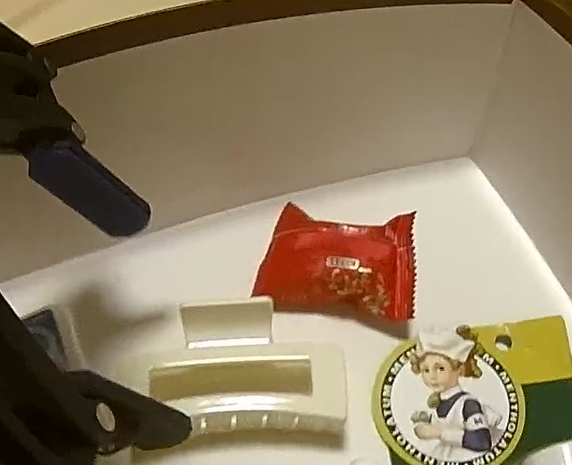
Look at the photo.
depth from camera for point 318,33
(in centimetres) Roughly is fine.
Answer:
23 cm
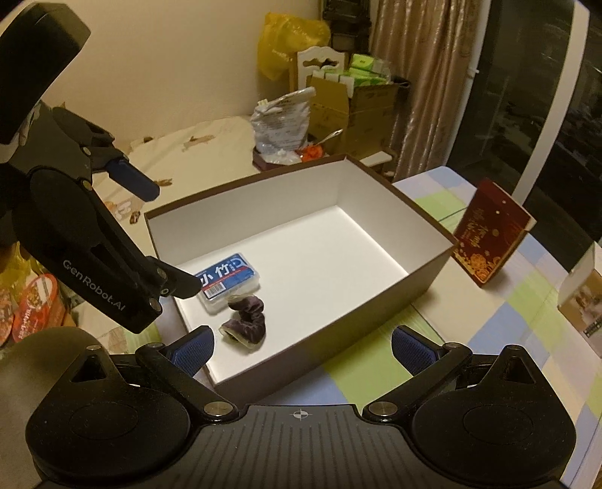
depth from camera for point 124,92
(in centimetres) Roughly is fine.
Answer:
104 cm
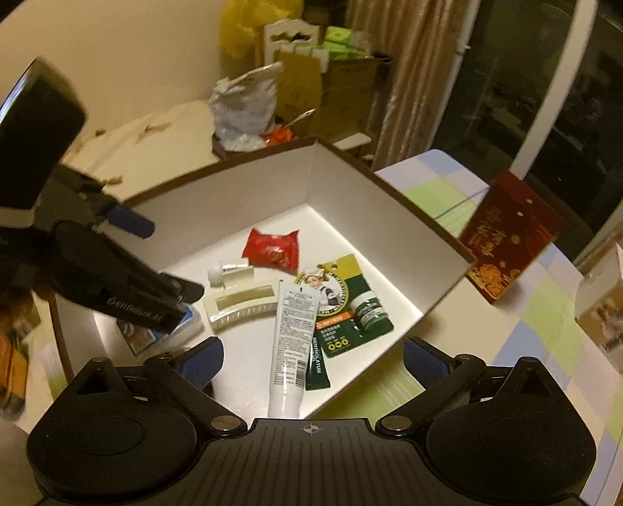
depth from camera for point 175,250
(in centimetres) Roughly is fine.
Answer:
31 cm
